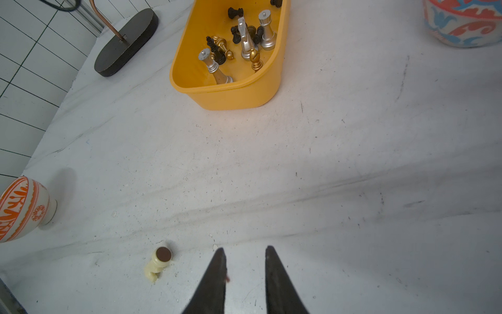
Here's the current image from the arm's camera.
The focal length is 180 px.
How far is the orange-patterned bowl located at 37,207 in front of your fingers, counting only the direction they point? 18.0 cm
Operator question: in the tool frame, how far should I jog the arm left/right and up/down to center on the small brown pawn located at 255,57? 1.2 cm right; 9.4 cm up
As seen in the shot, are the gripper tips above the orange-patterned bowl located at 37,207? nope
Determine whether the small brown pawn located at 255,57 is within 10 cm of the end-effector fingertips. nope
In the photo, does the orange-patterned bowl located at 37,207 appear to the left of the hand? yep
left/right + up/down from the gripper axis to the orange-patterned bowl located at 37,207 37.6 cm left; 13.1 cm down
